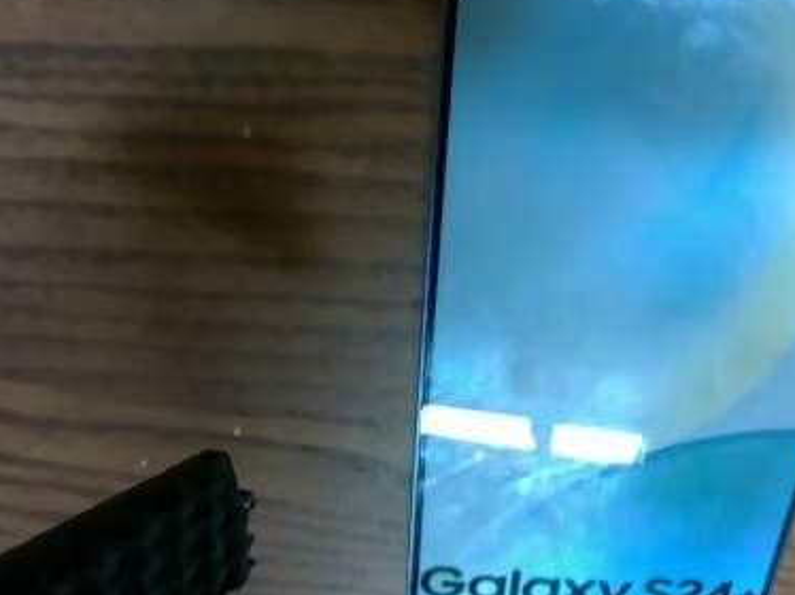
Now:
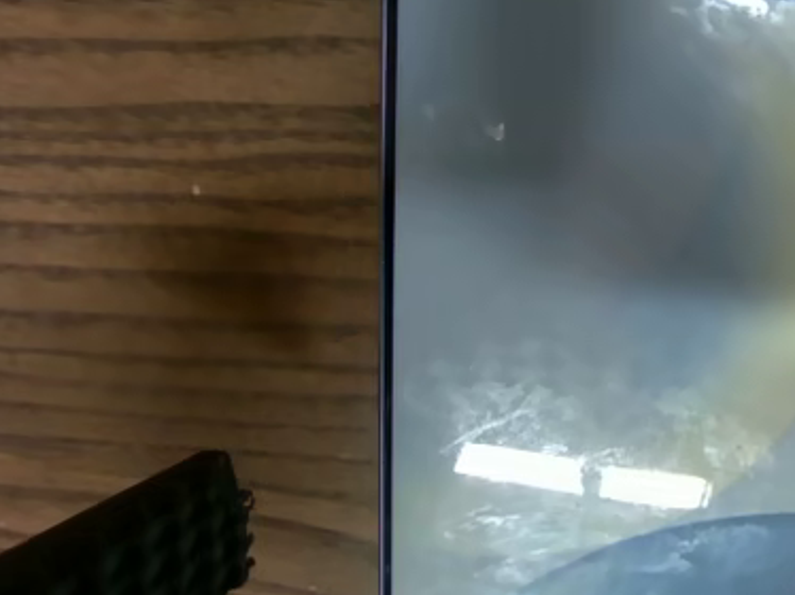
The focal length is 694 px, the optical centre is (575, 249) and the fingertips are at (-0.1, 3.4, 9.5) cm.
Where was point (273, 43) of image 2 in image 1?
out of view
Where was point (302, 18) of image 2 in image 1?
out of view
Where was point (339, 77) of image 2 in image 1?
[391, 27]
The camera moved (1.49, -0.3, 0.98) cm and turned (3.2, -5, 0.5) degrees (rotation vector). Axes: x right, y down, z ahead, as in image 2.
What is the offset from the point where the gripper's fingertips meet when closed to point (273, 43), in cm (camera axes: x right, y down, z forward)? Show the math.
In image 1: out of view, so can't triangulate
Estimated depth ≈ 9.8 cm
Right of the camera = (x - centre x) · depth / focal length = (273 - 575) · 9.8 / 694 = -4.3 cm
Down from the camera = (y - centre y) · depth / focal length = (43 - 249) · 9.8 / 694 = -2.9 cm
Offset = (right, down, depth) - fingertips = (-4.3, -2.9, 9.8) - (-0.1, 3.4, 9.5) = (-4.2, -6.3, 0.3) cm
Between the fingers? no
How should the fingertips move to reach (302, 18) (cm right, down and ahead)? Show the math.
In image 1: out of view, so can't triangulate
Estimated depth ≈ 9.6 cm
Right of the camera = (x - centre x) · depth / focal length = (302 - 575) · 9.6 / 694 = -3.8 cm
Down from the camera = (y - centre y) · depth / focal length = (18 - 249) · 9.6 / 694 = -3.2 cm
Offset = (right, down, depth) - fingertips = (-3.8, -3.2, 9.6) - (-0.1, 3.4, 9.5) = (-3.7, -6.6, 0.1) cm
Between the fingers? no
